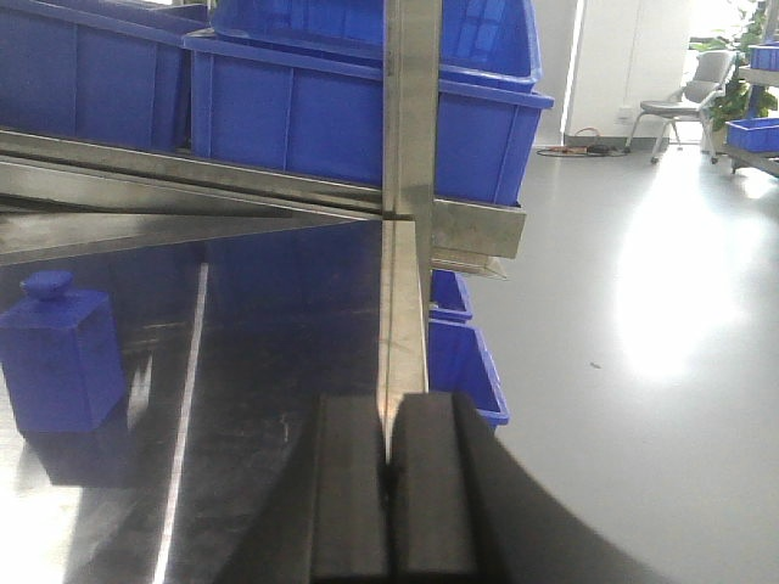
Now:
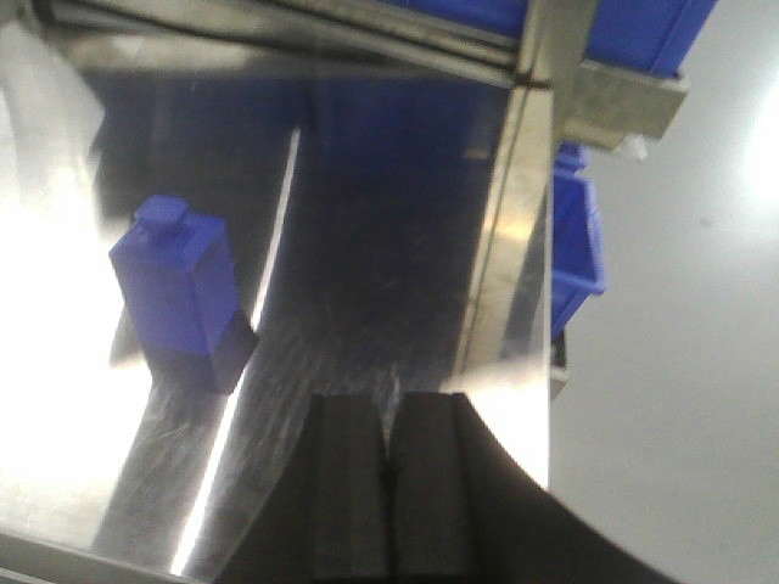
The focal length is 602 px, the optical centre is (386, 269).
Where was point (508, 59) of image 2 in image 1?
[375, 205]
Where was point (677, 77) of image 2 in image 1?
[515, 205]
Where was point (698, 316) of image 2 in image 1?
[611, 449]
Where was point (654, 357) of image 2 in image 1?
[581, 495]
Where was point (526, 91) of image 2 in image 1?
[394, 223]
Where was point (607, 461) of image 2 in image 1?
out of view
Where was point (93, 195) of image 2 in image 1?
out of view
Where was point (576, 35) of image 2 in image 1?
[425, 175]
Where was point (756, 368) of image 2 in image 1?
[677, 489]
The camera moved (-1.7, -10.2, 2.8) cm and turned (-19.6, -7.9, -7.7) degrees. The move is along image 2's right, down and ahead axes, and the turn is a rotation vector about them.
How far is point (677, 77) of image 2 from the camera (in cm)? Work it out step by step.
Match in image 1: (515, 205)
Lens distortion: small
Corrected for the turn = (515, 205) rotated by (19.6, 7.9, 7.7) degrees = (647, 0)
Disparity in y = 0 - 77 = -77 px
Pixels from centre = 0 - 269 = -269 px
Depth = (focal length * move down - pixels from centre * move ahead) / disparity = (602 * (-10.2) - (-269) * 2.8) / (-77) = (-6140.4 - (-753.2)) / (-77) = -5387.2 / (-77) = 70.0 cm
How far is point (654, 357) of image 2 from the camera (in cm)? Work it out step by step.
Match in image 1: (581, 495)
Lens distortion: small
Corrected for the turn = (581, 495) rotated by (19.6, 7.9, 7.7) degrees = (641, 314)
Disparity in y = 314 - 357 = -43 px
Pixels from centre = 314 - 269 = 45 px
Depth = (focal length * move down - pixels from centre * move ahead) / disparity = (602 * (-10.2) - 45 * 2.8) / (-43) = (-6140.4 - 126) / (-43) = -6266.4 / (-43) = 145.7 cm
